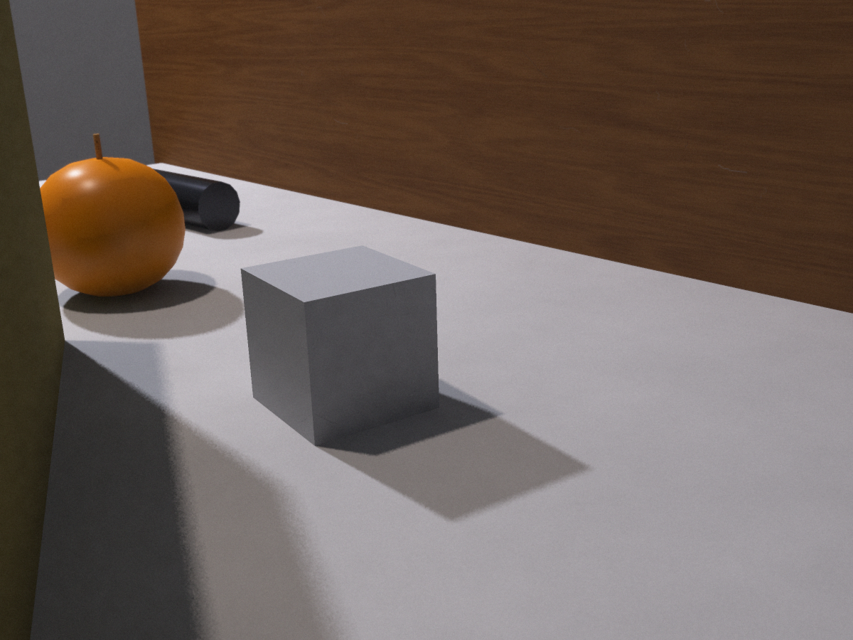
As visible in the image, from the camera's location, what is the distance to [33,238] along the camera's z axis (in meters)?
0.289

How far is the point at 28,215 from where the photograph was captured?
0.282 metres

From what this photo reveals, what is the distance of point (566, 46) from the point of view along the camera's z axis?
42.1 cm

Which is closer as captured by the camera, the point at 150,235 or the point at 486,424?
the point at 486,424

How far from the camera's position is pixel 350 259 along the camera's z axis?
28.6 centimetres

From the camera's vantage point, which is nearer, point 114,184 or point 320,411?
point 320,411

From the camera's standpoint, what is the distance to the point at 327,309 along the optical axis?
252 mm

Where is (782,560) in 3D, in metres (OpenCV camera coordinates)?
(0.077, 0.052, 0.203)

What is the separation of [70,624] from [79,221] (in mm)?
214

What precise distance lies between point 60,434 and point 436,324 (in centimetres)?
11.4

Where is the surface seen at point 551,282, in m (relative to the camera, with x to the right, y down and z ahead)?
(0.054, -0.016, 0.402)

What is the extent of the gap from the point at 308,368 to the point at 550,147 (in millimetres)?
228

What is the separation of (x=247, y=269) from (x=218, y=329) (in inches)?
3.27

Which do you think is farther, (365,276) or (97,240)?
(97,240)

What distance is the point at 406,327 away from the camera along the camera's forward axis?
26.8 centimetres

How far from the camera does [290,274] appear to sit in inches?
10.76

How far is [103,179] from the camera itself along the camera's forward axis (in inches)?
14.69
